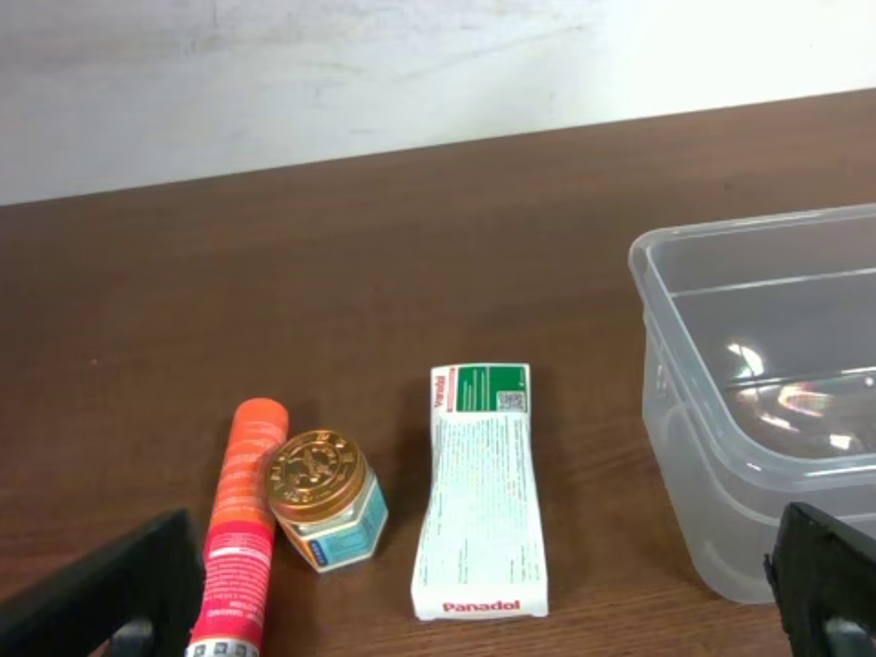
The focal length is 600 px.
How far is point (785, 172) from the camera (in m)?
0.49
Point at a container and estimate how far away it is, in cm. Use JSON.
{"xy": [327, 500], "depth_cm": 23.1}
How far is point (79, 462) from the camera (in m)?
0.32
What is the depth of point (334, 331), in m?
0.38
